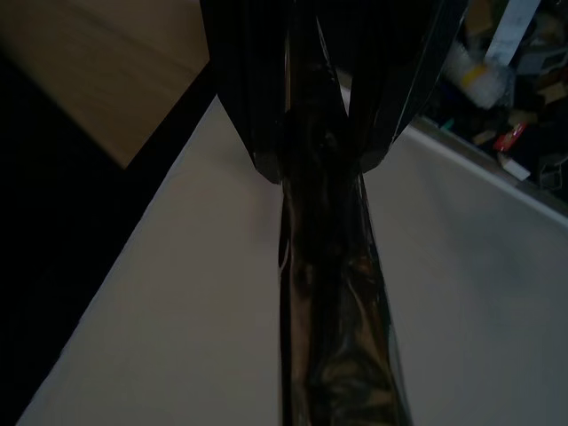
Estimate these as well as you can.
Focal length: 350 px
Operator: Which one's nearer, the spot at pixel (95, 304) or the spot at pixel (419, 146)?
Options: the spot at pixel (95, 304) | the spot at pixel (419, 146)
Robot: the spot at pixel (95, 304)
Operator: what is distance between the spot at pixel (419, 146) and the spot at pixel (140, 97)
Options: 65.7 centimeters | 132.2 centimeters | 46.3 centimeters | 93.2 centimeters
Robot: 65.7 centimeters
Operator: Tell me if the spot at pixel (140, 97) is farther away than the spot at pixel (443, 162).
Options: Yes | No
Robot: Yes
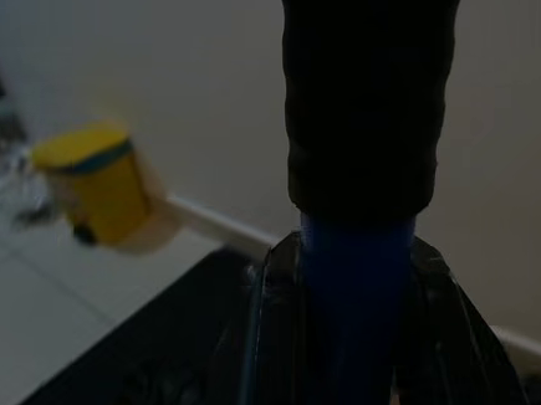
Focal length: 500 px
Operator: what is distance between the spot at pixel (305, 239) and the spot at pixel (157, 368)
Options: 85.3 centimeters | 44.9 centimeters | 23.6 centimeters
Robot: 85.3 centimeters
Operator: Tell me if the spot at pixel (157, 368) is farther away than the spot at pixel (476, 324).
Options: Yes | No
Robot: Yes
